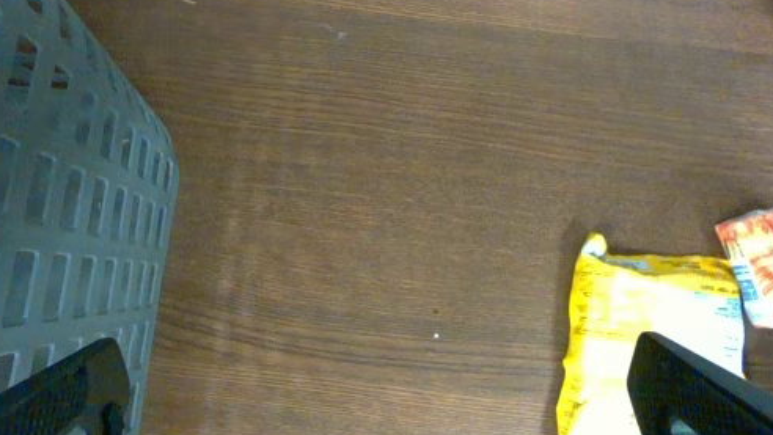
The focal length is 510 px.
Does the yellow packet at x=665, y=294 lie on the left-hand or right-hand side of the gripper? Tell me briefly.
Right.
Is the grey crate at x=29, y=181 within a radius of 20 cm around the gripper fingertips?
Yes.
How far past the fingertips, in the pointing direction, is the yellow packet at x=665, y=294 in centimeters? Tell me briefly.
About 20.6 cm, forward only.
